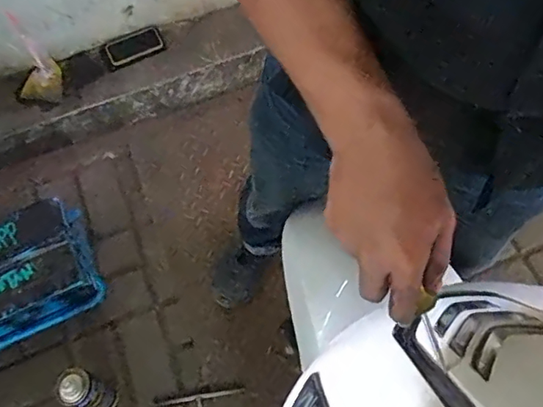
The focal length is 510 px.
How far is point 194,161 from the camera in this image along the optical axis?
1.392 meters

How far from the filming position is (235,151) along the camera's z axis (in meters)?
1.384

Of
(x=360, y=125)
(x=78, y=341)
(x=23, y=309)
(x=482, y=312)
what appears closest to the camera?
(x=360, y=125)

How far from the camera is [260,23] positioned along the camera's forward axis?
0.347 meters

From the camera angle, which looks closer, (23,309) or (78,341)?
(23,309)

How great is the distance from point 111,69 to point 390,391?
1.137 m

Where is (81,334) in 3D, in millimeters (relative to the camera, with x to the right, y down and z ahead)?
(-443, 295, 1228)

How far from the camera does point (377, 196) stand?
0.346m

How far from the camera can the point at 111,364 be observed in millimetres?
1204

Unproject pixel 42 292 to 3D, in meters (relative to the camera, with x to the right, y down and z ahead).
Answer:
(-0.468, 0.175, 1.061)

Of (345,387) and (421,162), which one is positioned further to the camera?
(345,387)

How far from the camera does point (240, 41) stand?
1370 millimetres

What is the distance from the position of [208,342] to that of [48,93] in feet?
2.480

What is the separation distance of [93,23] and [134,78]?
179 mm

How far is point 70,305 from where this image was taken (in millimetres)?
1150

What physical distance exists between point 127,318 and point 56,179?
1.430 ft

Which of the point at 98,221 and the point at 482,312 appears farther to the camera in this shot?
the point at 98,221

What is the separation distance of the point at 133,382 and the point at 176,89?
0.739 metres

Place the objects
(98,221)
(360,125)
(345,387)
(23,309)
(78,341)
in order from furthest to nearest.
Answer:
(98,221)
(78,341)
(23,309)
(345,387)
(360,125)

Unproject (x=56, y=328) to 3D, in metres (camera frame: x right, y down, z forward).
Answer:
(-0.497, 0.279, 1.210)

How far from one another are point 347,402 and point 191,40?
1.108m

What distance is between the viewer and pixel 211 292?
126.9cm

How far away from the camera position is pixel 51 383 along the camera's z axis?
1171mm
